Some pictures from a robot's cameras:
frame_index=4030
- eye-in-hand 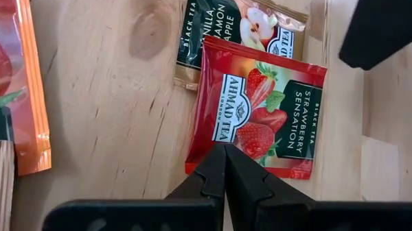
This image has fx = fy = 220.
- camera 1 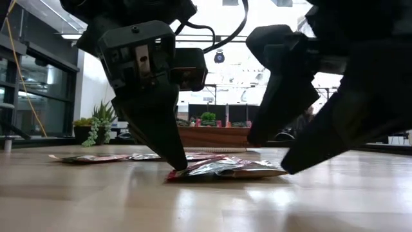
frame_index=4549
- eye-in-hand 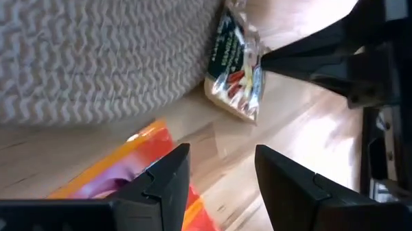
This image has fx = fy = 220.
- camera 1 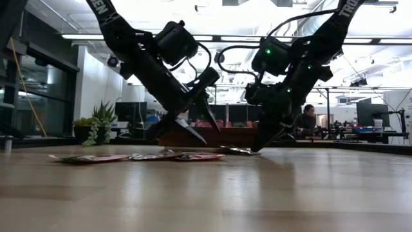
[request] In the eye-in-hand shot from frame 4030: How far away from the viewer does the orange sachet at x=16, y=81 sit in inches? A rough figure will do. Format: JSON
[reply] {"answer_in": 3}
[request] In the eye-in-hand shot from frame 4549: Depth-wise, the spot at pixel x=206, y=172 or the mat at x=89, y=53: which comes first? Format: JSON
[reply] {"answer": "mat at x=89, y=53"}
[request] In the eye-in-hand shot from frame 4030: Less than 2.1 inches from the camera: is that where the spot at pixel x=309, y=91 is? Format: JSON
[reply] {"answer": false}
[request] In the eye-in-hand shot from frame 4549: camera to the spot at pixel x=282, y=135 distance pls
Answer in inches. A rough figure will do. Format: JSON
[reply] {"answer_in": 8}
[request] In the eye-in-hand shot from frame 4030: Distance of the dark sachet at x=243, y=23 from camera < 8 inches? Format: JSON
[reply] {"answer": true}
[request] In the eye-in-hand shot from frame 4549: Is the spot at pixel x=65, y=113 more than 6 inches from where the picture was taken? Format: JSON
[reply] {"answer": false}
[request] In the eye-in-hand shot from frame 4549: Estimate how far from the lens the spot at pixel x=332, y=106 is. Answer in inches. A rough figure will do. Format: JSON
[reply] {"answer_in": 12}
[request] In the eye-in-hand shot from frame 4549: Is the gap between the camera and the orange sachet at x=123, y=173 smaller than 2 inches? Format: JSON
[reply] {"answer": false}
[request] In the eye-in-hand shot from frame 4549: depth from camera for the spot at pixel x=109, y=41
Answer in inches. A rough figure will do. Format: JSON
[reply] {"answer_in": 4}
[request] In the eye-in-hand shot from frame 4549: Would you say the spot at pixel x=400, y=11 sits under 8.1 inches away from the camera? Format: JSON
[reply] {"answer": true}
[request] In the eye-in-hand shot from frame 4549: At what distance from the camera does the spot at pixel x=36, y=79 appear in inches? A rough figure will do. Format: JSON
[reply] {"answer_in": 3}
